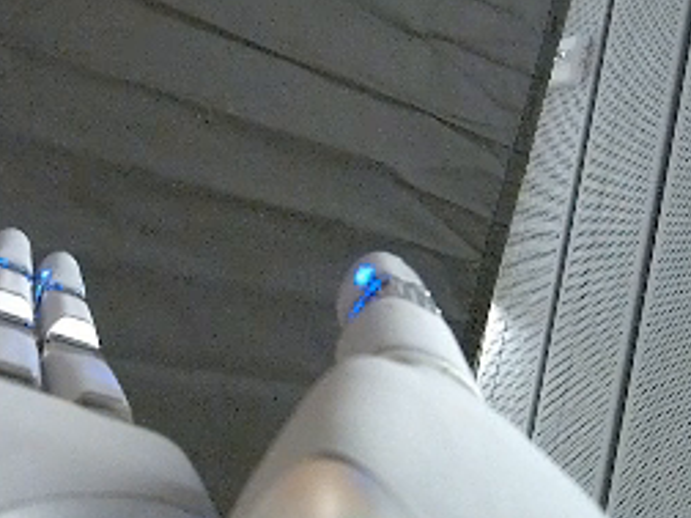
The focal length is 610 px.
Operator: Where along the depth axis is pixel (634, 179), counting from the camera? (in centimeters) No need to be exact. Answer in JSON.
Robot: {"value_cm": 174}
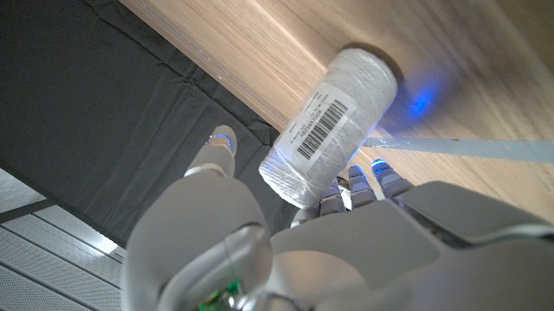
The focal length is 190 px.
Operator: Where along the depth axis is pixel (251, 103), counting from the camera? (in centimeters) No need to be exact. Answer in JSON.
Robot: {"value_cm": 64}
